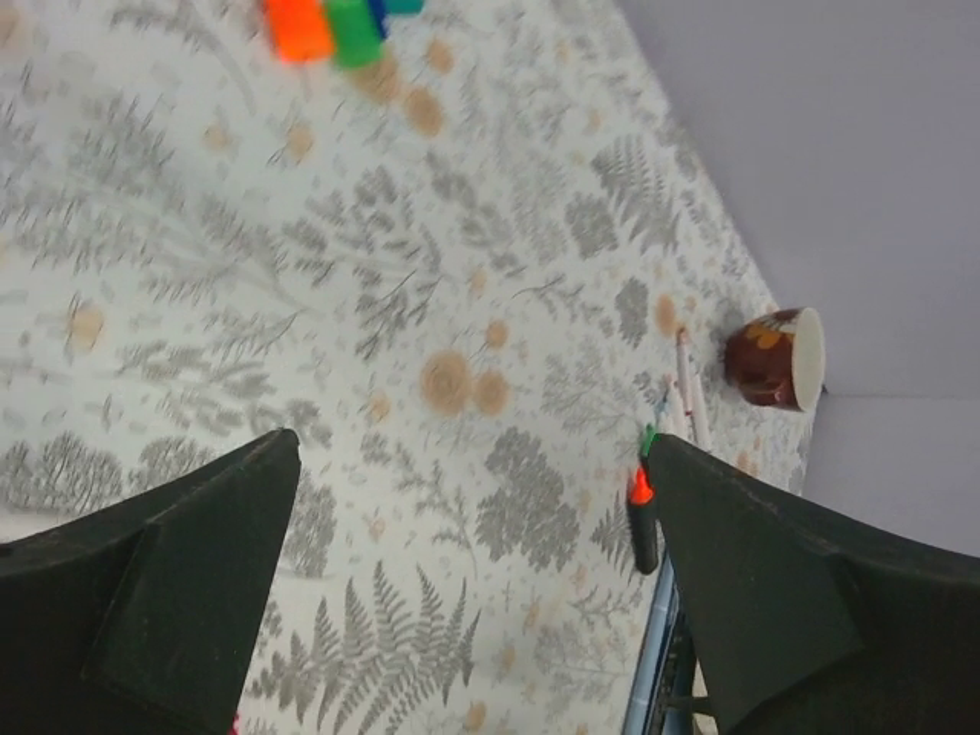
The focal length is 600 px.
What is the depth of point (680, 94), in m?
0.567
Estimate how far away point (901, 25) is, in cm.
44.6
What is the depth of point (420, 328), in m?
0.350
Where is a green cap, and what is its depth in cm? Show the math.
Location: (356, 46)
Opposite edges: (333, 36), (376, 28)
Apparent size = √((376 - 333)² + (36 - 28)²) = 44 px
Real size ≈ 2.3 cm
Depth = focal length · real size / apparent size = 600 · 2.3 / 44 = 31.4 cm
